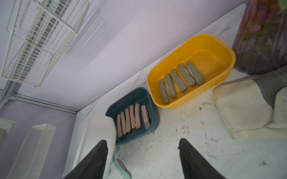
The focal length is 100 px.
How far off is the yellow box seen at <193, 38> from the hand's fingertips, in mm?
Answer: about 357 millimeters
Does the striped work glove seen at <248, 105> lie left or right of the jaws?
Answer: right
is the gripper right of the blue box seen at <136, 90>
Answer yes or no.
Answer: yes
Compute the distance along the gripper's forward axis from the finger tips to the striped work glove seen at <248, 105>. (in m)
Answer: about 0.129 meters
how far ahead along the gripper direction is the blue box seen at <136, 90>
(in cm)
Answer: about 30.7 centimeters
